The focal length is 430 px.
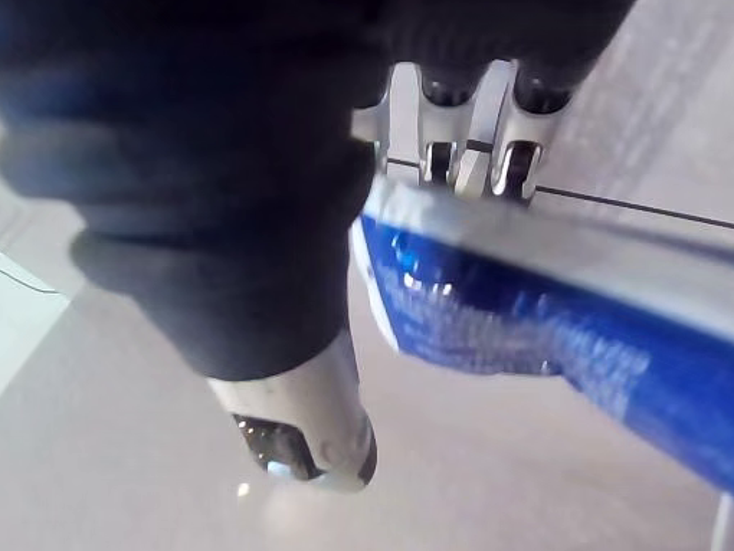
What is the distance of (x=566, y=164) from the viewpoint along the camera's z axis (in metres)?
0.379

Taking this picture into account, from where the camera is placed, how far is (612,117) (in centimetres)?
33.4

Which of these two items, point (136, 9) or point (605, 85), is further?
point (605, 85)

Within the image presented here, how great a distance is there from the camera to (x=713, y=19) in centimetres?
26.7

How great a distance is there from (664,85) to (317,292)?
33.8cm

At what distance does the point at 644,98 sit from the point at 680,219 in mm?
122

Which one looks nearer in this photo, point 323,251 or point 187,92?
point 187,92

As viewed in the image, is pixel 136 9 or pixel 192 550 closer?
pixel 136 9

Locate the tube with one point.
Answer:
[593, 361]

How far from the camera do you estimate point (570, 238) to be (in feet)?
0.429

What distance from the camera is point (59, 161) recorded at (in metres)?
0.048

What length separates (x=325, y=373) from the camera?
0.089 m

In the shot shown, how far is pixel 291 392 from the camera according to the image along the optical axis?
0.283 feet

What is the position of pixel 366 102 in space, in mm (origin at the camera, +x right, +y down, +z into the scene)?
(0, -26, 67)

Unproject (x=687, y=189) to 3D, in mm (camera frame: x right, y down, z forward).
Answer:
(256, -69, 355)

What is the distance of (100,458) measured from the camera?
0.561 meters

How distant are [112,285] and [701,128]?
1.272 ft

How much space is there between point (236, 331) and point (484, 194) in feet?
0.392
